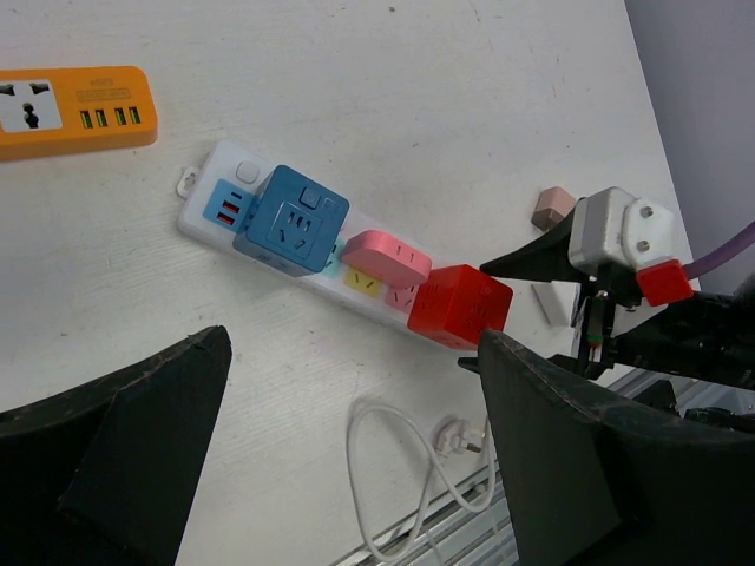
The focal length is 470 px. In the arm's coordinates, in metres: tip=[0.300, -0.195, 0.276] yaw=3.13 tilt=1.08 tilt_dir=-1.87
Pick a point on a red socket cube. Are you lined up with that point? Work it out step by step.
Red socket cube: at (460, 301)
Going straight down, the gripper lands at: (217, 342)
Gap right in the picture ≈ 0.174 m
Gap up in the picture ≈ 0.033 m
Picture right, in the arm's axes = (cos(yaw), sin(yaw)) = (cos(3.13), sin(3.13)) = (-1.000, 0.012)
Picture up, in the arm's axes = (-sin(yaw), cos(yaw)) = (-0.012, -1.000)
Move = gap right * picture right + gap up * picture up = 0.174 * (-1.000, 0.012) + 0.033 * (-0.012, -1.000) = (-0.174, -0.031) m
New position = tip + move = (0.300, -0.195) + (-0.174, -0.031) = (0.126, -0.226) m
Distance to move = sqrt((-0.174)^2 + (-0.031)^2) = 0.177 m
Lined up (within 0.02 m)? 0.177 >= 0.02, so no
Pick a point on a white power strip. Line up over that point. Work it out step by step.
White power strip: at (231, 164)
Going straight down, the gripper lands at: (217, 342)
Gap right in the picture ≈ -0.002 m
Gap up in the picture ≈ 0.138 m
Picture right, in the arm's axes = (cos(yaw), sin(yaw)) = (cos(3.13), sin(3.13)) = (-1.000, 0.012)
Picture up, in the arm's axes = (-sin(yaw), cos(yaw)) = (-0.012, -1.000)
Move = gap right * picture right + gap up * picture up = -0.002 * (-1.000, 0.012) + 0.138 * (-0.012, -1.000) = (0.000, -0.138) m
New position = tip + move = (0.300, -0.195) + (0.000, -0.138) = (0.300, -0.333) m
Distance to move = sqrt(0.000^2 + (-0.138)^2) = 0.138 m
Lined up before moving (within 0.02 m)? 0.138 >= 0.02, so no
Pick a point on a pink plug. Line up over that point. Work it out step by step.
Pink plug: at (373, 252)
Going straight down, the gripper lands at: (217, 342)
Gap right in the picture ≈ 0.098 m
Gap up in the picture ≈ 0.068 m
Picture right, in the arm's axes = (cos(yaw), sin(yaw)) = (cos(3.13), sin(3.13)) = (-1.000, 0.012)
Picture up, in the arm's axes = (-sin(yaw), cos(yaw)) = (-0.012, -1.000)
Move = gap right * picture right + gap up * picture up = 0.098 * (-1.000, 0.012) + 0.068 * (-0.012, -1.000) = (-0.099, -0.067) m
New position = tip + move = (0.300, -0.195) + (-0.099, -0.067) = (0.201, -0.262) m
Distance to move = sqrt((-0.099)^2 + (-0.067)^2) = 0.120 m
Lined up before moving (within 0.02 m)? 0.120 >= 0.02, so no
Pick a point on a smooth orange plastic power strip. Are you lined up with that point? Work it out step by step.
Smooth orange plastic power strip: at (106, 106)
Going straight down, the gripper lands at: (217, 342)
Gap right in the picture ≈ -0.090 m
Gap up in the picture ≈ 0.166 m
Picture right, in the arm's axes = (cos(yaw), sin(yaw)) = (cos(3.13), sin(3.13)) = (-1.000, 0.012)
Picture up, in the arm's axes = (-sin(yaw), cos(yaw)) = (-0.012, -1.000)
Move = gap right * picture right + gap up * picture up = -0.090 * (-1.000, 0.012) + 0.166 * (-0.012, -1.000) = (0.088, -0.167) m
New position = tip + move = (0.300, -0.195) + (0.088, -0.167) = (0.388, -0.362) m
Distance to move = sqrt(0.088^2 + (-0.167)^2) = 0.189 m
Lined up (within 0.02 m)? 0.189 >= 0.02, so no
